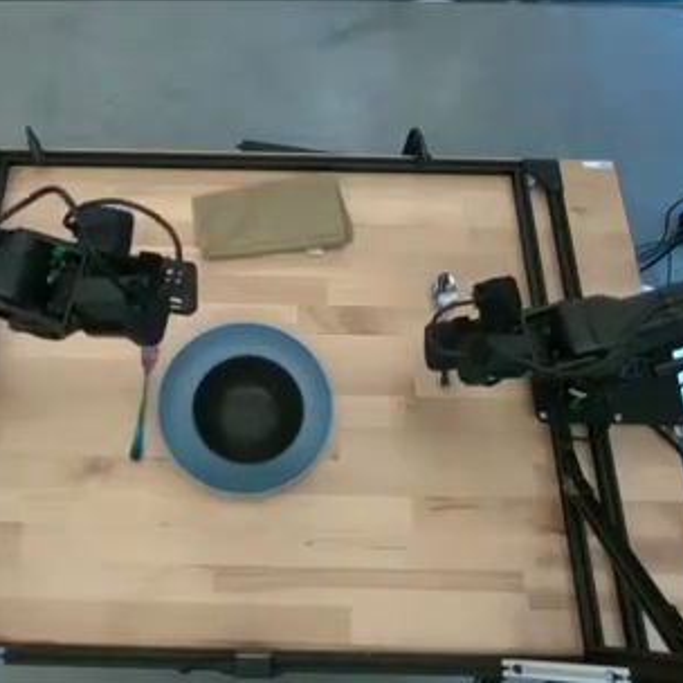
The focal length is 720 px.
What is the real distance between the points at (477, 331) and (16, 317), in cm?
61.1
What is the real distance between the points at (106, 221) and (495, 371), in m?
0.470
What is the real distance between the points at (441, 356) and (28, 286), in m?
0.551
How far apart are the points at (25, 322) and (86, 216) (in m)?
0.149
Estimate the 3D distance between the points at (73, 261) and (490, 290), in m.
0.544
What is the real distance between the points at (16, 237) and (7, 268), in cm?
3.1
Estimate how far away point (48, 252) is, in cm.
63.7
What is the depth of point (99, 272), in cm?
70.8
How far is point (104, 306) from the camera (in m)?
0.631
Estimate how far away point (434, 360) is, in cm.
93.5
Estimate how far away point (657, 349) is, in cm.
86.6
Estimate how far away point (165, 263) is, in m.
0.735
